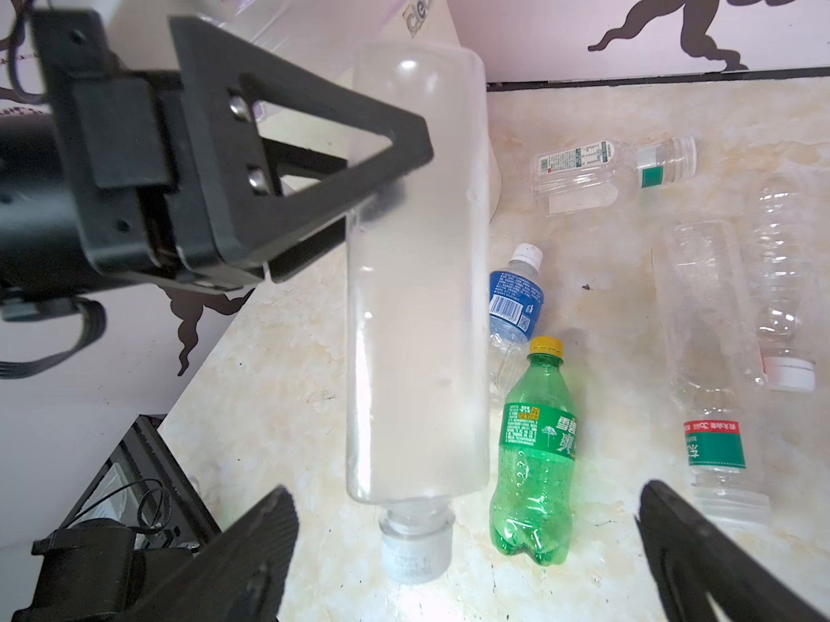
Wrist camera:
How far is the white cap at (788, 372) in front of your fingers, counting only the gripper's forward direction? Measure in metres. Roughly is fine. The along-axis distance from the fingertips to the white cap at (788, 372) works out to 0.15 metres.
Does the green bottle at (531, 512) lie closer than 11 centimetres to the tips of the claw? no
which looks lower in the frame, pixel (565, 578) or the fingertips In the frame, pixel (565, 578) appears lower than the fingertips.
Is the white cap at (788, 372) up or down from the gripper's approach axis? In the end effector's frame, pointing straight at the white cap at (788, 372) requires the gripper to move down.
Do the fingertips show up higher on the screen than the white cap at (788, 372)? No.
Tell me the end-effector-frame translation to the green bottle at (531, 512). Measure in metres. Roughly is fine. Using the gripper's own axes, the move from the fingertips to the green bottle at (531, 512) is 0.05 metres right, 0.15 metres down and 0.10 metres forward.
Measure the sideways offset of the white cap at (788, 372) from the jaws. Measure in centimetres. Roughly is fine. The left/right displacement of the white cap at (788, 372) relative to the tool tip is 24 centimetres right.
